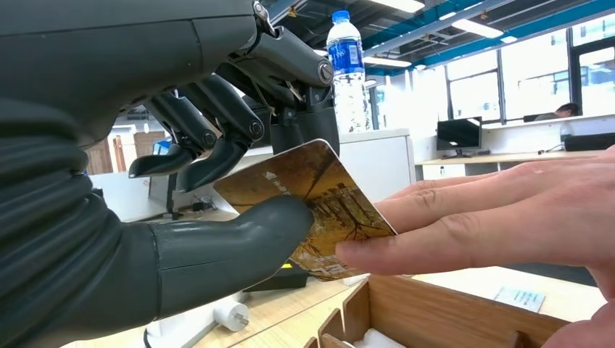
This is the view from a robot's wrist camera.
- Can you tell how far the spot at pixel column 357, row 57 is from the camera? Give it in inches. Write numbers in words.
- twenty-one inches
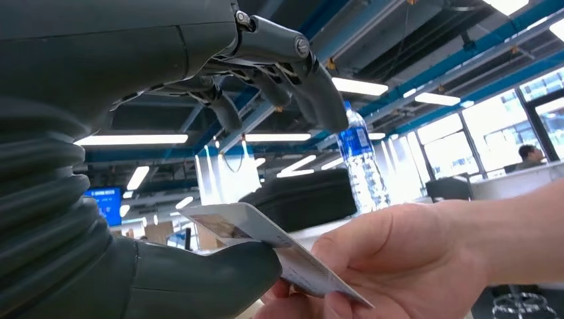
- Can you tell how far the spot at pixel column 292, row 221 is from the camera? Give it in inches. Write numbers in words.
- twenty-one inches
